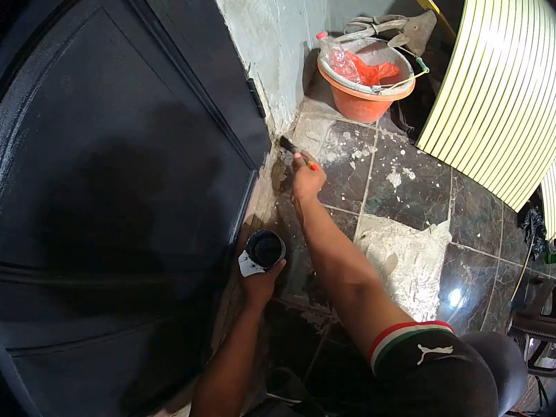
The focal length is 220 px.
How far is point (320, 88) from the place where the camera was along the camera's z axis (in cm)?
68.5

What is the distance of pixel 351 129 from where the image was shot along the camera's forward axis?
646mm

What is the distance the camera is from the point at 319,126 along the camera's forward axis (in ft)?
2.18

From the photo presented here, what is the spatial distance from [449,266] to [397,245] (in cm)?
21.4

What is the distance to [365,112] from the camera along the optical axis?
57.5 cm

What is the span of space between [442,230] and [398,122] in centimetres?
39.5

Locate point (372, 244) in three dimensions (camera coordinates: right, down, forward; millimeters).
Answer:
(268, 104, 564)

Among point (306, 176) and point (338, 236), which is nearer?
point (338, 236)

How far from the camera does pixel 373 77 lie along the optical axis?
1.739ft

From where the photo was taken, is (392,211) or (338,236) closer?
(338,236)

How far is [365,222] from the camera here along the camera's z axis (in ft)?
1.91

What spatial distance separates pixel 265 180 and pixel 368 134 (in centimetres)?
37.1

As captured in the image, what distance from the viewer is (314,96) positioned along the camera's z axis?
0.70 metres

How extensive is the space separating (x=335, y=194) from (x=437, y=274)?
41.9cm

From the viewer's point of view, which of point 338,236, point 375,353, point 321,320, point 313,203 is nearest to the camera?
point 375,353

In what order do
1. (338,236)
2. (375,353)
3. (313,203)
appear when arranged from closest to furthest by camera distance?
(375,353) → (338,236) → (313,203)

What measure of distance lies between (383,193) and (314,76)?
1.625 feet

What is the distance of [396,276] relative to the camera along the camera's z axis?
0.53 meters

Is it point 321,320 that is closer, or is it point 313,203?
point 313,203

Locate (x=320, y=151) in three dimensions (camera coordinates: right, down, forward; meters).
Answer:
(0.132, -0.180, 0.649)

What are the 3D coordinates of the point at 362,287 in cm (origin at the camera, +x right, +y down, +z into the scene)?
(14.1, 13.3, 32.1)

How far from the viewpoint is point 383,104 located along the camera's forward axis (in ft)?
1.66

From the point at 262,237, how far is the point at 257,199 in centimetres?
12.1
